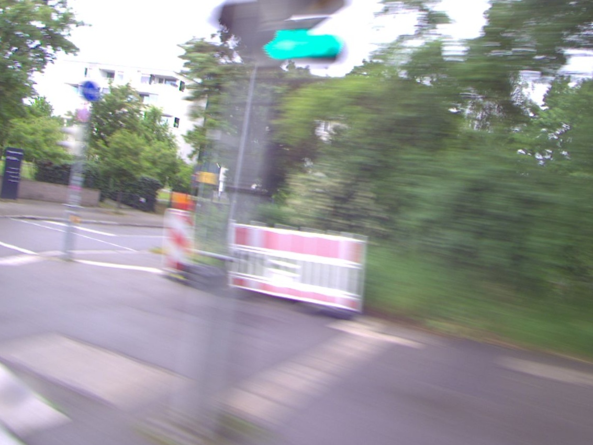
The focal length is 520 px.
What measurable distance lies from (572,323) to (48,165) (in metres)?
33.0

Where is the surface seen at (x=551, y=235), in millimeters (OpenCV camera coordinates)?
(3033, 154, 6011)

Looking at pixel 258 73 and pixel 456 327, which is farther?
pixel 456 327

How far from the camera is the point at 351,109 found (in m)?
10.4

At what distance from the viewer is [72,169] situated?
103 feet

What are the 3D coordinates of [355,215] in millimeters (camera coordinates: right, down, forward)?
(1208, -124, 10527)

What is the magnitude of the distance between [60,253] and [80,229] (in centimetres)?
753

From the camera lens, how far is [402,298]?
6.88 m

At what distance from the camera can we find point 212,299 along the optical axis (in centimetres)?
733

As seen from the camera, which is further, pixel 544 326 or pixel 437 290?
pixel 437 290

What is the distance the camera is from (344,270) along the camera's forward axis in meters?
7.56

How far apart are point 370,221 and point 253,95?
7596mm

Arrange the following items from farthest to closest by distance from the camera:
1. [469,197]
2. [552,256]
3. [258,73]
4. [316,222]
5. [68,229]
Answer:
[68,229] → [316,222] → [469,197] → [552,256] → [258,73]

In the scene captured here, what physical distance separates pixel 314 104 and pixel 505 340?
6.66 meters

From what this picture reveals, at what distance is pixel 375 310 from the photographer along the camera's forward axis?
720cm

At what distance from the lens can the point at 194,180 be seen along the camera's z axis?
110 ft

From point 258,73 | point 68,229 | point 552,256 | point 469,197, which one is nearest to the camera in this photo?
point 258,73

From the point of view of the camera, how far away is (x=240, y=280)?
3231 millimetres

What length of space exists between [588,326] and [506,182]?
1.94 meters

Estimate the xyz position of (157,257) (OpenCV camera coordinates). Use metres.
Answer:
(-3.76, 0.91, 14.17)

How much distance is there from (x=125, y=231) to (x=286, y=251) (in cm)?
1587

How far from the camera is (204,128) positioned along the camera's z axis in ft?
112

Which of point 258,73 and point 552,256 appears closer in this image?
point 258,73
